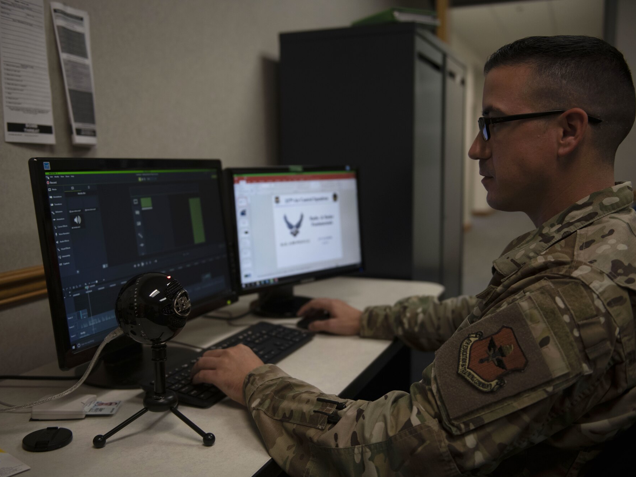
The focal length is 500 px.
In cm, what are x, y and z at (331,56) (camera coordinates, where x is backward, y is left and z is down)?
(-196, -5, -71)

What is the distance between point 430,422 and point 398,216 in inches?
51.5

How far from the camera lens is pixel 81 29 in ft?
4.11

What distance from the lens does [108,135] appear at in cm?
136

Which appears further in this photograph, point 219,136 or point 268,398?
point 219,136

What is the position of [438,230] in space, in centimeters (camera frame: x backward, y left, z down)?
(-236, -57, -4)

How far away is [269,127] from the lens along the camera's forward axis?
211 centimetres

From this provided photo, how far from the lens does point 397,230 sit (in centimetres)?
196

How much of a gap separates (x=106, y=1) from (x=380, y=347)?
3.79ft

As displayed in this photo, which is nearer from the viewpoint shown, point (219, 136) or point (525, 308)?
point (525, 308)

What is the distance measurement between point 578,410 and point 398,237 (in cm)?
129

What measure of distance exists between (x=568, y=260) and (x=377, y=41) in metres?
1.39

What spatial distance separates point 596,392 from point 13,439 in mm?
899

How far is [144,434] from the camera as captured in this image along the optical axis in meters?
0.83

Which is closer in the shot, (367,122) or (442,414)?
(442,414)

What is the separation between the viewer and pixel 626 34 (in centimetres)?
313

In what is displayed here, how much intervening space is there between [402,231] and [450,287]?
2.83ft

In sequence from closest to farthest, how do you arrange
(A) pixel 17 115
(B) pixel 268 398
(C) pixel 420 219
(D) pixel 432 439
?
(D) pixel 432 439 → (B) pixel 268 398 → (A) pixel 17 115 → (C) pixel 420 219

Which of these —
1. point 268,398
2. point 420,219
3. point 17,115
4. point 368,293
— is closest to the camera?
point 268,398

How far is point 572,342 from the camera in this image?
0.66 meters

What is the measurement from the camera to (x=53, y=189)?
0.86m

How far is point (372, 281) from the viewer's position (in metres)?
1.92

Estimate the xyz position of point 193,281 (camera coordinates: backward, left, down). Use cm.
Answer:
(-119, 30, 10)
